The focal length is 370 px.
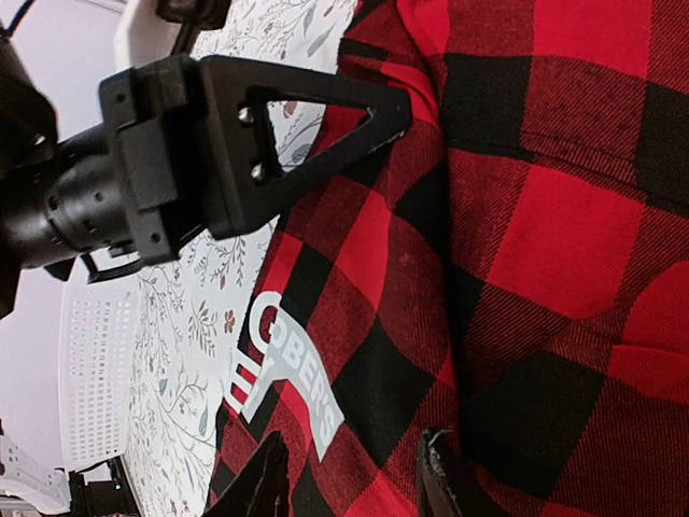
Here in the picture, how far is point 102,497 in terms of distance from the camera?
40.6 cm

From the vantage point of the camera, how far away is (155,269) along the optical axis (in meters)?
0.394

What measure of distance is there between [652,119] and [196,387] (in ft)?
1.051

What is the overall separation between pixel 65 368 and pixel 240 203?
394 millimetres

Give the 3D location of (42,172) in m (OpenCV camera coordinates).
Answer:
(-0.132, -0.037, 0.119)

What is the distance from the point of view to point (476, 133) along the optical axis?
11.7 cm

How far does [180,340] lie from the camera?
306 millimetres

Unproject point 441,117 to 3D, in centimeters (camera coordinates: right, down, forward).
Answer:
(3.6, -5.3, 13.0)

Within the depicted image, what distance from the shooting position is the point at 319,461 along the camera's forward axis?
0.440 ft

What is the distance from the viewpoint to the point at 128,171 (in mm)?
97

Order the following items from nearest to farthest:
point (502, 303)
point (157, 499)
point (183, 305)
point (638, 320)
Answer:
point (638, 320) → point (502, 303) → point (183, 305) → point (157, 499)

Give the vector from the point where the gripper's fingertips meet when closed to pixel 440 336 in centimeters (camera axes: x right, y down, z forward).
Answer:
(2.7, -2.8, 1.3)

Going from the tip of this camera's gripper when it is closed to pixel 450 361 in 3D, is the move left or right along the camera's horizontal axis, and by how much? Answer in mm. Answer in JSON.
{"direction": "right", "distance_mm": 30}

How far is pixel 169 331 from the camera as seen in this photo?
0.330 meters

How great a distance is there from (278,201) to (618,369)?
117 mm

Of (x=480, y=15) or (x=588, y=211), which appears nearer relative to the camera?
(x=588, y=211)

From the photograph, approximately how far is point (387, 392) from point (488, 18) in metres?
0.137

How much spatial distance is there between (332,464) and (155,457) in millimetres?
339

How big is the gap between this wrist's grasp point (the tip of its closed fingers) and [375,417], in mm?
21

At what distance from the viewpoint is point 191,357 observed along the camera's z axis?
28.3cm

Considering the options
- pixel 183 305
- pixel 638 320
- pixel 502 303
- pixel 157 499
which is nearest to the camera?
pixel 638 320

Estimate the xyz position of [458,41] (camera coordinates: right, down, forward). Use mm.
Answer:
(43, -84, 122)

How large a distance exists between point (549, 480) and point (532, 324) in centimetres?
4.5

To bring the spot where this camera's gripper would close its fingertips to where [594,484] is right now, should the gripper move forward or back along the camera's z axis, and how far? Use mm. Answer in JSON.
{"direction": "back", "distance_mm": 27}

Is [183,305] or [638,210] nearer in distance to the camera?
[638,210]

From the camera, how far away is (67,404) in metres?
0.341
